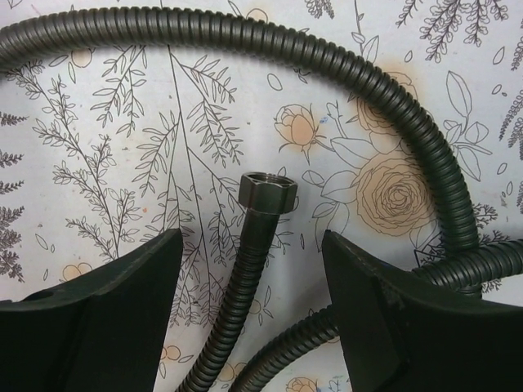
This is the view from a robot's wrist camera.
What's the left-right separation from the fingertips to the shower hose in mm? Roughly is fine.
88 millimeters right, more or less.
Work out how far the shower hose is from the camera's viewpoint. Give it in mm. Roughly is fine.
Close to 126 millimeters.
